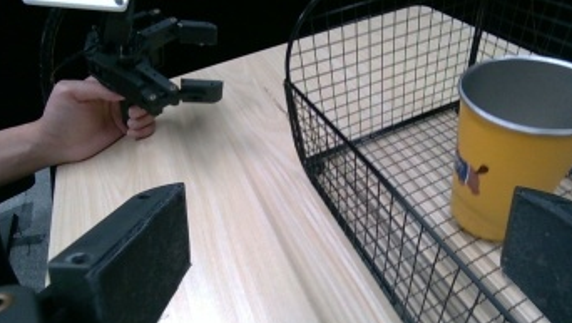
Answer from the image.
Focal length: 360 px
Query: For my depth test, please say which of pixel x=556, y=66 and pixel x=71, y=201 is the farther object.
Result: pixel x=71, y=201
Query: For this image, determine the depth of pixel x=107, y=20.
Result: roughly 33.6 cm
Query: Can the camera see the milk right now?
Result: no
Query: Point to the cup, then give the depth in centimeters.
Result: x=527, y=143, 18.9 cm
